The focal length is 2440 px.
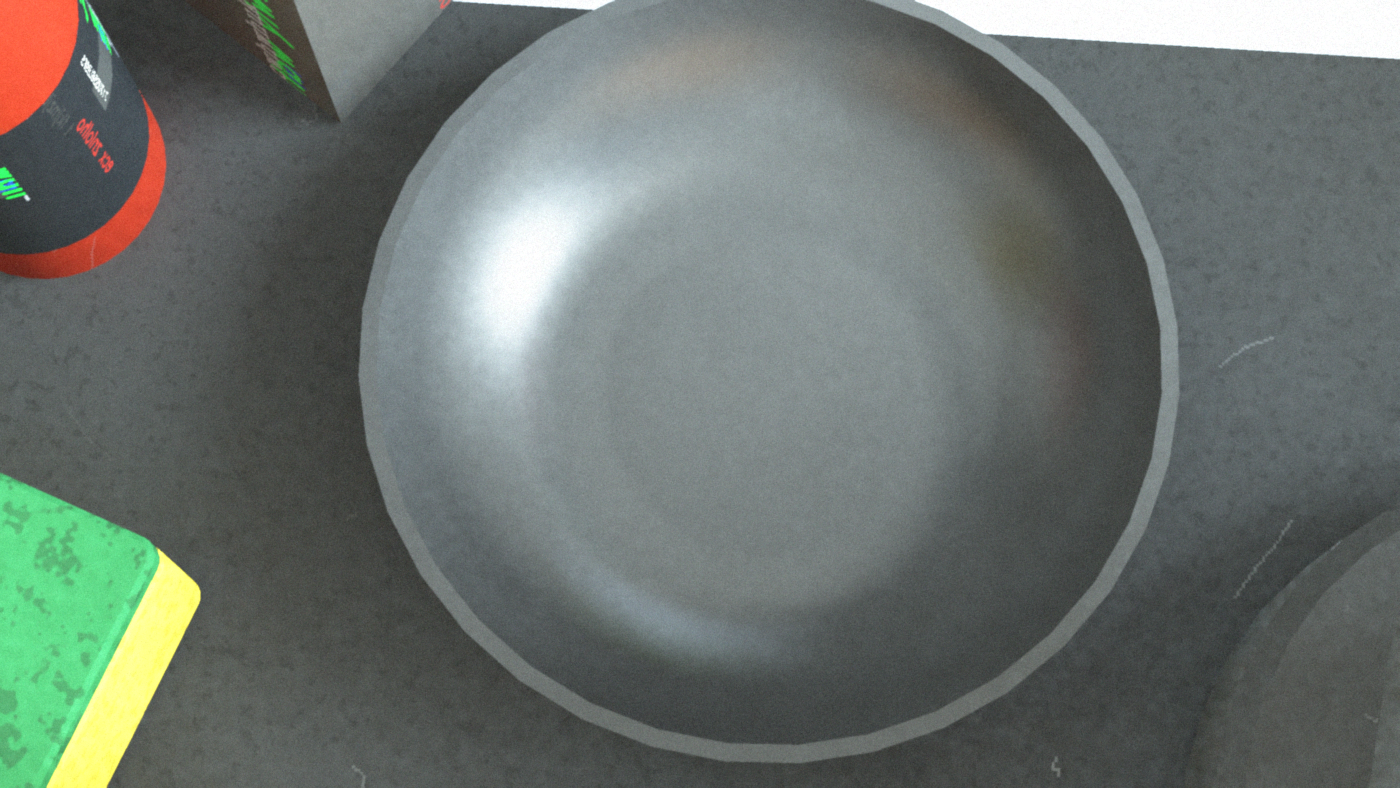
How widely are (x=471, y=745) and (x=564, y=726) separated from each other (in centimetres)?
1.7

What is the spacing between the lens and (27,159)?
0.400 metres

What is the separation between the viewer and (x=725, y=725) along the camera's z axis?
0.409 meters

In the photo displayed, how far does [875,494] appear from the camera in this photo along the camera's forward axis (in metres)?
0.439

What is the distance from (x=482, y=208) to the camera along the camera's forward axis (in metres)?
0.438

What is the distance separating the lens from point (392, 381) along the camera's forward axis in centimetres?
42.2

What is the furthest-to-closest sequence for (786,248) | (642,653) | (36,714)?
(786,248) > (642,653) > (36,714)

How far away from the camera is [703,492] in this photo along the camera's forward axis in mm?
439

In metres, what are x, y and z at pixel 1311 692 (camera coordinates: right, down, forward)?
(0.100, 0.049, 0.399)

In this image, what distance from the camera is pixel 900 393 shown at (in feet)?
1.457

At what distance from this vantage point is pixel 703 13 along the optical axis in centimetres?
43.9

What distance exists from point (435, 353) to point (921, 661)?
10.1 centimetres

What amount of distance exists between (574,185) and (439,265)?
3.1 centimetres

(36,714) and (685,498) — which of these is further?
(685,498)

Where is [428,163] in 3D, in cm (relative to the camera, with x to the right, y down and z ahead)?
(-4.8, -4.0, 42.7)

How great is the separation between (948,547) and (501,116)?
111mm
